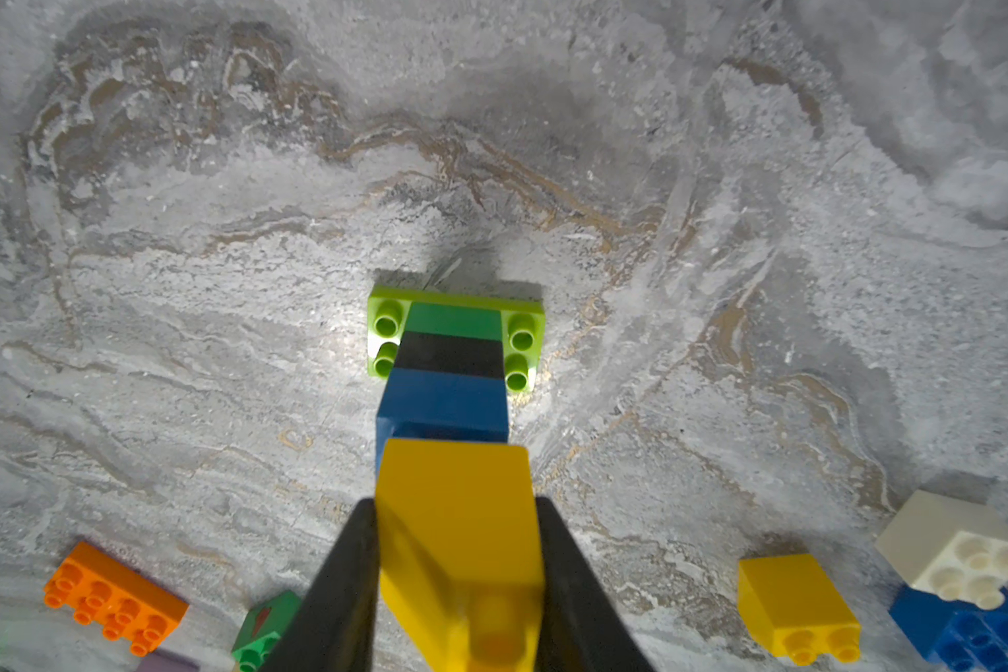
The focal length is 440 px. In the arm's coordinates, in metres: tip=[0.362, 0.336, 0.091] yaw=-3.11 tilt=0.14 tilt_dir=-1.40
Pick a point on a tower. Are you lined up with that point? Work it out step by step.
Tower: pixel (441, 399)
Where the gripper would land: (461, 525)
Offset right in the image ≈ -0.006 m
Offset up in the image ≈ 0.014 m
Image right, in the arm's axes = (cos(yaw), sin(yaw)) = (cos(-3.11), sin(-3.11)) = (-1.000, -0.032)
Image up, in the arm's axes = (-sin(yaw), cos(yaw)) = (0.032, -1.000)
Move = offset right × image right + offset up × image up = -0.006 × (-1.000, -0.032) + 0.014 × (0.032, -1.000) = (0.006, -0.014) m
Goal = tip + move = (0.362, 0.336) + (0.006, -0.014) = (0.368, 0.322) m
Distance to move = √(0.006² + (-0.014)²) = 0.015 m
Lined up (within 0.02 m)? 0.015 < 0.02, so yes
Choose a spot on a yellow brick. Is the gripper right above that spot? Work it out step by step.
Yellow brick: pixel (454, 473)
Where the gripper would land: (461, 525)
Offset right in the image ≈ -0.002 m
Offset up in the image ≈ 0.015 m
Image right, in the arm's axes = (cos(yaw), sin(yaw)) = (cos(-3.11), sin(-3.11)) = (-1.000, -0.032)
Image up, in the arm's axes = (-sin(yaw), cos(yaw)) = (0.032, -1.000)
Move = offset right × image right + offset up × image up = -0.002 × (-1.000, -0.032) + 0.015 × (0.032, -1.000) = (0.002, -0.015) m
Goal = tip + move = (0.362, 0.336) + (0.002, -0.015) = (0.364, 0.321) m
Distance to move = √(0.002² + (-0.015)²) = 0.015 m
Lined up (within 0.02 m)? 0.015 < 0.02, so yes
